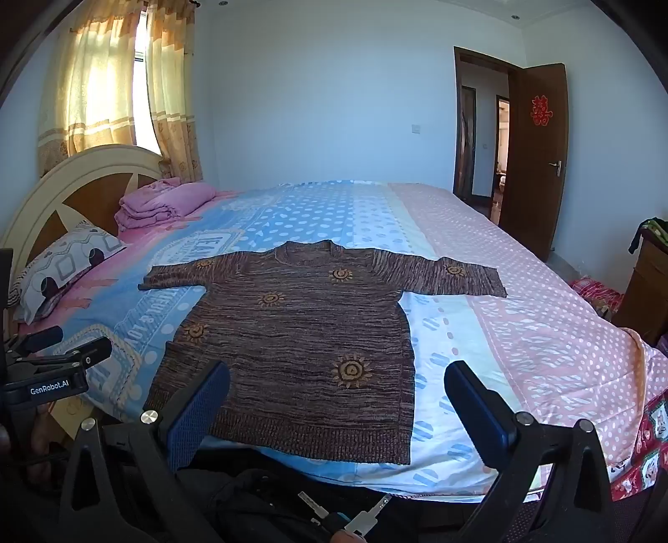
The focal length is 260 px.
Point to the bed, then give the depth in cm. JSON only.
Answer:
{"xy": [522, 318], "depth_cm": 39.7}

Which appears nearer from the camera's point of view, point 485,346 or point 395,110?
point 485,346

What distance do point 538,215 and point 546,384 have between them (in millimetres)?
2466

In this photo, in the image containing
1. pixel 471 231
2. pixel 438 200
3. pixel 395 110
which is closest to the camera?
pixel 471 231

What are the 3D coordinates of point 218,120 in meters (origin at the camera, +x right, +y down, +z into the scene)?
(-1.205, -1.719, 2.014)

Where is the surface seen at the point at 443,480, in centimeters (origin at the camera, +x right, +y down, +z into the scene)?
(11.9, 21.3, 20.7)

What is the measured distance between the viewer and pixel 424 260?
23.59 inches

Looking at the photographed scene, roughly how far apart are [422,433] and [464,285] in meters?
0.340

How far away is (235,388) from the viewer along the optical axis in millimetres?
321

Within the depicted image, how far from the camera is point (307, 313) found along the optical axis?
1.458ft

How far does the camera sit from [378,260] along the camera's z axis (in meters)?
0.589

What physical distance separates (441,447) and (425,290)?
31.3cm

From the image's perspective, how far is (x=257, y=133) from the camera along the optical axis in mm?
2111

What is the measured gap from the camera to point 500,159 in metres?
3.330

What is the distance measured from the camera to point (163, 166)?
1.347 metres

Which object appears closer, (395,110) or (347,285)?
(347,285)

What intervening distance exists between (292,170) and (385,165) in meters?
0.898

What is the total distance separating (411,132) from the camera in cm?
205.2
